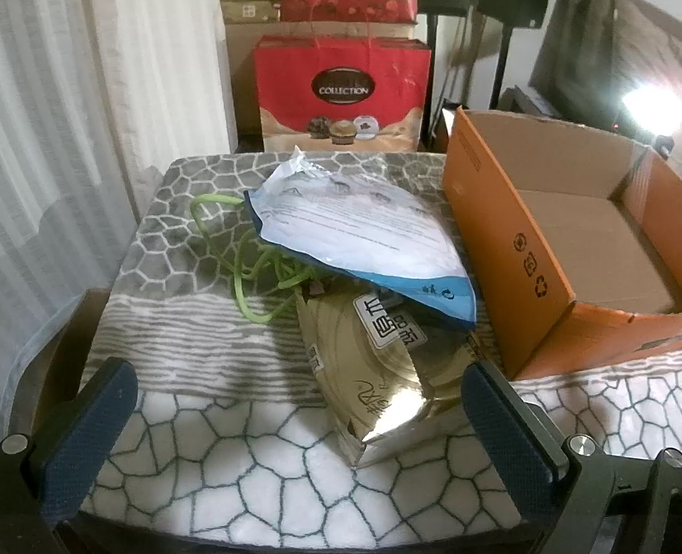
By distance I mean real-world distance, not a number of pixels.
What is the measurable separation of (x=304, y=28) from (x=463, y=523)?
78.7 cm

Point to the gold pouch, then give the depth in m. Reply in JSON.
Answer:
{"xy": [382, 367], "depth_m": 0.203}

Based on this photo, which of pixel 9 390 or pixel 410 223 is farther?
pixel 9 390

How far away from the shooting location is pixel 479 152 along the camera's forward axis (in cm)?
29.7

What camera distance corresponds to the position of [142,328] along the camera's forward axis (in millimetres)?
276

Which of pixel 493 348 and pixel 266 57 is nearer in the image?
pixel 493 348

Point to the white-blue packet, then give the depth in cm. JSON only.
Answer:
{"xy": [357, 231], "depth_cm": 24.4}

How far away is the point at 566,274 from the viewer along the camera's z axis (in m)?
0.331

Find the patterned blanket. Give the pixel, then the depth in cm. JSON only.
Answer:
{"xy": [238, 480], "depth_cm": 20.6}

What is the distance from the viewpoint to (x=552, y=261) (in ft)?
0.667

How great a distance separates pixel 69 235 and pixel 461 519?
21.10 inches

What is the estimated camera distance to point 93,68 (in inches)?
12.48

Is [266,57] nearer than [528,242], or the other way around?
[528,242]

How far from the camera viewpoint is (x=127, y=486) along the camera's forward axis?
193mm

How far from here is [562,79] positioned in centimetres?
90.9

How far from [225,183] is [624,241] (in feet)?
1.546

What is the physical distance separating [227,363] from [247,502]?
4.02 inches

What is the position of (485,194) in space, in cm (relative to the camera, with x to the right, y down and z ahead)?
(11.7, -6.4, 29.2)

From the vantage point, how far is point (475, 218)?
0.318 m

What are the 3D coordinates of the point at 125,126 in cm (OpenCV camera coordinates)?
(-24.9, -17.5, 37.6)
